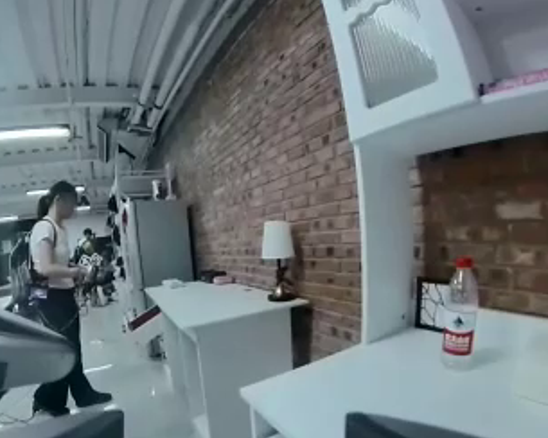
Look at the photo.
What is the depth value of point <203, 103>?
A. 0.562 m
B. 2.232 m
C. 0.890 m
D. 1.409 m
B
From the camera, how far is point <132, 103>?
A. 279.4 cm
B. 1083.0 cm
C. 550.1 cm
A
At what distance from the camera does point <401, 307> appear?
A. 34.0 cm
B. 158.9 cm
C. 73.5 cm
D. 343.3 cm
C
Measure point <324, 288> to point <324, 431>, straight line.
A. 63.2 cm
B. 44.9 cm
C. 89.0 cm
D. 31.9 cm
C
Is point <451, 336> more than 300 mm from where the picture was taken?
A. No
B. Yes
B
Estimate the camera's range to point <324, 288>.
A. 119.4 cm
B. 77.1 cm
A
